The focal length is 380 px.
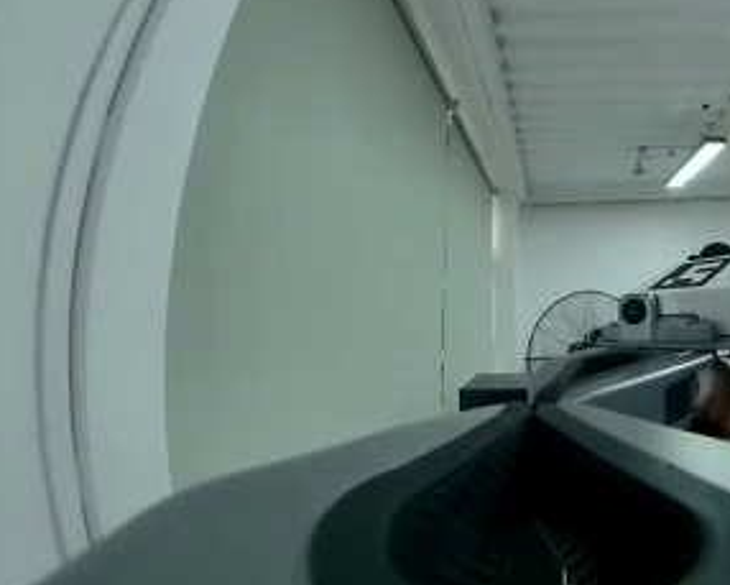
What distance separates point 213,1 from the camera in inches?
15.97

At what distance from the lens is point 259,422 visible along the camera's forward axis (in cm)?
87.1

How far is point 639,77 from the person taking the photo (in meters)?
1.823

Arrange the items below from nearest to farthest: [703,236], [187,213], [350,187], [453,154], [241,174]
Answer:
1. [187,213]
2. [241,174]
3. [350,187]
4. [453,154]
5. [703,236]

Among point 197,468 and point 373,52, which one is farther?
point 373,52

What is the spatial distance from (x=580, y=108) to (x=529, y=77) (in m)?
0.582

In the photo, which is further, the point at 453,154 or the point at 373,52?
the point at 453,154

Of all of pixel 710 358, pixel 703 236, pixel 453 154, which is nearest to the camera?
pixel 710 358

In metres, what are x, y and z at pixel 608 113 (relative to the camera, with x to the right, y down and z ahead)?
(1.806, -1.381, 2.339)

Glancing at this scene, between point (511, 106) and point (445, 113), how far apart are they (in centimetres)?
83.1

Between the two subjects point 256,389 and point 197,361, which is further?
point 256,389

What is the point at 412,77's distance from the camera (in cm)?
160.6

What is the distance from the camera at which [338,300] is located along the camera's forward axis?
1.169 metres

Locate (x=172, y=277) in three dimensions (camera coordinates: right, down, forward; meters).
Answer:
(-0.328, -0.018, 0.685)

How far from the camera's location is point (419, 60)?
168.3cm

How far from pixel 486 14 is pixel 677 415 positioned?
2.126 m

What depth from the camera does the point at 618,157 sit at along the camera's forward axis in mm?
3015

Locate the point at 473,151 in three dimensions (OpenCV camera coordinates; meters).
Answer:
(0.790, -1.083, 2.774)

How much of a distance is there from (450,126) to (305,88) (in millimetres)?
1491

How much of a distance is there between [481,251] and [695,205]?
111.57 inches

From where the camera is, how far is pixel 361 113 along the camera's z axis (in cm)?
122.7

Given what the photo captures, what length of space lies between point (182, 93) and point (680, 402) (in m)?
0.514

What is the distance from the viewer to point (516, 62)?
2.028 metres
